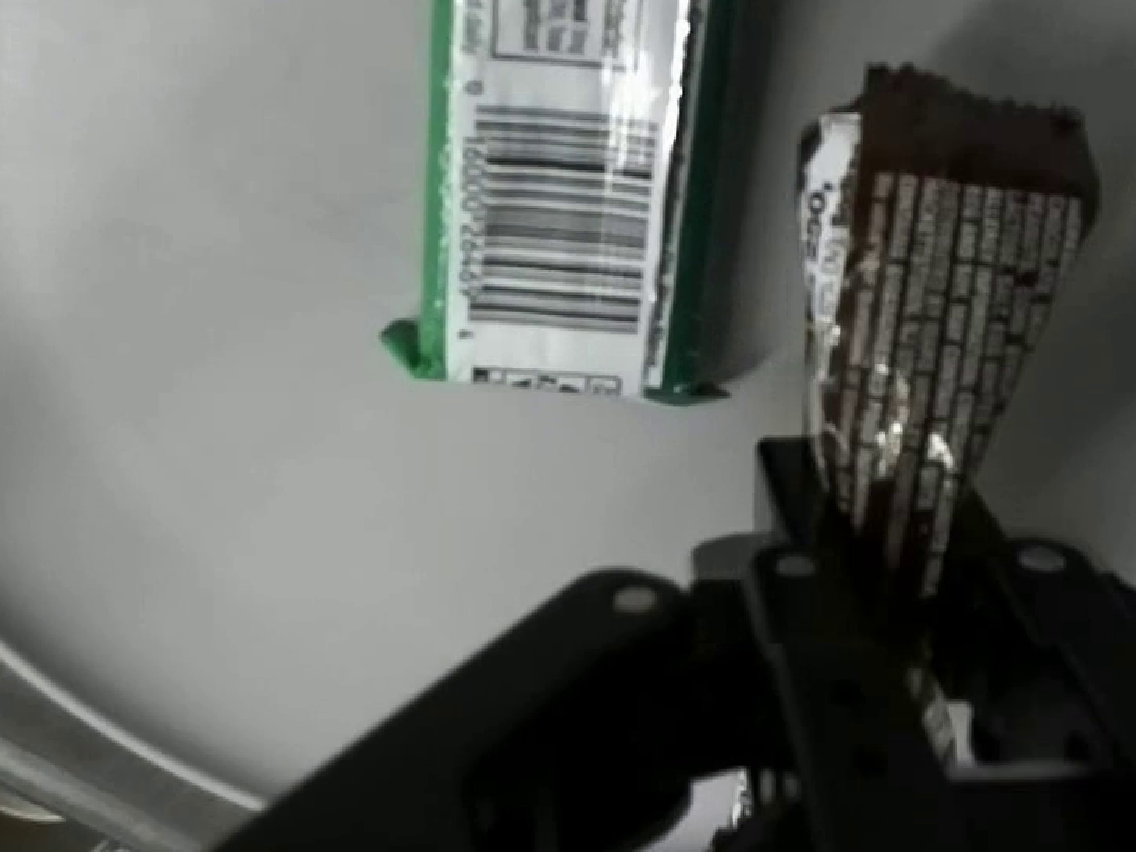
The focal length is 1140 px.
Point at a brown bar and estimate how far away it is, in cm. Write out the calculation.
Position in the image: (952, 298)
Edges: (822, 476), (983, 96)
Apparent size = sqrt((983 - 822)^2 + (476 - 96)^2) = 413 px
True size ≈ 4.8 cm
Distance from the camera = focal length * true size / apparent size = 1140 * 4.8 / 413 = 13.2 cm
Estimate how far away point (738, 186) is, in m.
0.183
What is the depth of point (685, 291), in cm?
16.7
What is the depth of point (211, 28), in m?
0.171
